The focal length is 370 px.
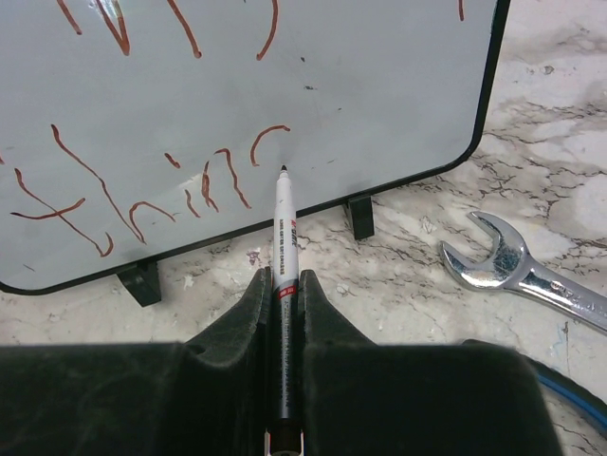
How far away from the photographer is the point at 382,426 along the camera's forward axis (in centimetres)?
2.9

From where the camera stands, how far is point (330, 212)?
0.811ft

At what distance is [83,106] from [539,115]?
0.271 metres

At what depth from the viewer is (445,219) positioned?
23.9cm

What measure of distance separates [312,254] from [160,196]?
0.099 m

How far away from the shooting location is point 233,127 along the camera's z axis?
173mm

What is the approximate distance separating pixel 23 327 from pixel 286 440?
0.244 meters

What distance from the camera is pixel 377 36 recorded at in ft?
0.504

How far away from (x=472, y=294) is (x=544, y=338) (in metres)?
0.046

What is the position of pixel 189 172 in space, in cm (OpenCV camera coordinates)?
(-5.9, -2.9, 18.7)

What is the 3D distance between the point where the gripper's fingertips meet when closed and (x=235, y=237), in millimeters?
94

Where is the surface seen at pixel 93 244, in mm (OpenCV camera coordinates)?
(-120, 8, 207)

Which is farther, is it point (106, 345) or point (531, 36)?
point (531, 36)

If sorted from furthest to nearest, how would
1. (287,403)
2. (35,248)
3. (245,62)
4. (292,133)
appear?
(35,248) > (292,133) > (245,62) > (287,403)

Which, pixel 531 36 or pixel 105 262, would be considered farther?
pixel 531 36

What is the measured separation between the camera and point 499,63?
263 millimetres

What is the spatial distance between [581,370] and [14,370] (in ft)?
0.861

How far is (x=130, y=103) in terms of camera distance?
15.3cm

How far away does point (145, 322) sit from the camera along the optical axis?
9.45 inches

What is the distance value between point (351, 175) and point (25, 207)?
16.7cm

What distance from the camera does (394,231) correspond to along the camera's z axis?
24.0 centimetres

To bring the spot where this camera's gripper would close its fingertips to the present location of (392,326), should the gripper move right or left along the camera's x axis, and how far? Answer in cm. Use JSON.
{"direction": "right", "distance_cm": 5.8}

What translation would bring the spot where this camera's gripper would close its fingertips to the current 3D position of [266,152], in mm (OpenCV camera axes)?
(-14, -59, 39)

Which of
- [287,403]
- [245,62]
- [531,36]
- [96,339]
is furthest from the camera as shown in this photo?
[531,36]

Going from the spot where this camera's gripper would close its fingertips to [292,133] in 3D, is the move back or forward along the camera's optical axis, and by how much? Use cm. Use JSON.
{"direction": "forward", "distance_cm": 3.3}

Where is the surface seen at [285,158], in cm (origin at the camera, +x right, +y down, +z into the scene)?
(-1.1, -3.7, 19.2)

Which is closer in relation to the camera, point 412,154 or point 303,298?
point 303,298
